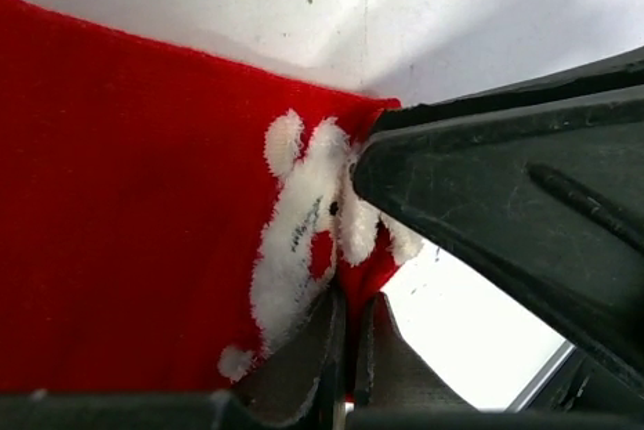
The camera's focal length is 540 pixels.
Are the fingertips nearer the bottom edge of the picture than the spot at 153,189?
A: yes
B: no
A: yes

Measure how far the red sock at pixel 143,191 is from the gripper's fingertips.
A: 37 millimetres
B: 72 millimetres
B: 72 millimetres

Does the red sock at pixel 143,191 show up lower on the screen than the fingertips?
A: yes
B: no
B: no

